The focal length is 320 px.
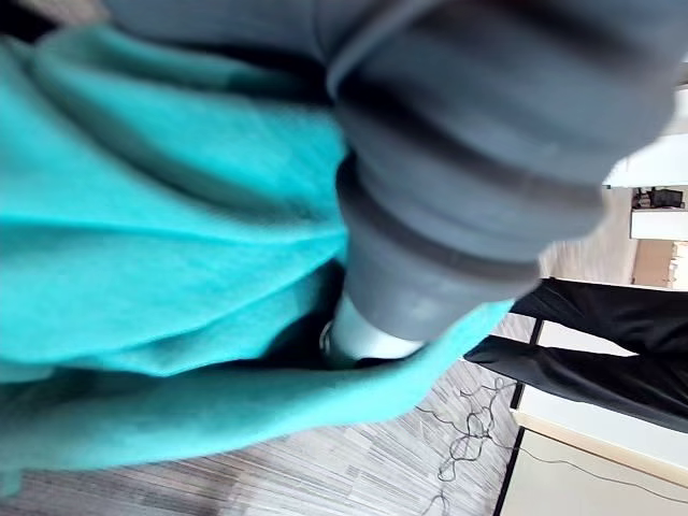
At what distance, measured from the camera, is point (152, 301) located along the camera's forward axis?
2.82 inches

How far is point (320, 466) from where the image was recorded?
3.331 ft

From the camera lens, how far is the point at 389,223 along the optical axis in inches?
2.40

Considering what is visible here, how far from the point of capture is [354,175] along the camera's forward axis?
0.064m

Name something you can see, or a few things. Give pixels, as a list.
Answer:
- teal cloth (162,259)

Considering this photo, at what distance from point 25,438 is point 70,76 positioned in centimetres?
8.7

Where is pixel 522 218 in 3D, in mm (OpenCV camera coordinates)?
(28, -8, 54)

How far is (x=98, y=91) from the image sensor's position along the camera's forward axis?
2.61 inches

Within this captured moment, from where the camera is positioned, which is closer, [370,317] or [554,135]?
[554,135]

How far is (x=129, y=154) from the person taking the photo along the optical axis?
0.070 m

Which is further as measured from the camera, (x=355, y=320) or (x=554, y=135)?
(x=355, y=320)

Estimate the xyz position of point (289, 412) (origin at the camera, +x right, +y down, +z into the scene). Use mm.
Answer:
(-15, 33, 75)

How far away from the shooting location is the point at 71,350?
0.238ft

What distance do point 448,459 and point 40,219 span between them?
2.050 metres

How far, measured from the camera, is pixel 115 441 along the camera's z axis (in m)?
0.078

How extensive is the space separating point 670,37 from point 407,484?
1723 millimetres
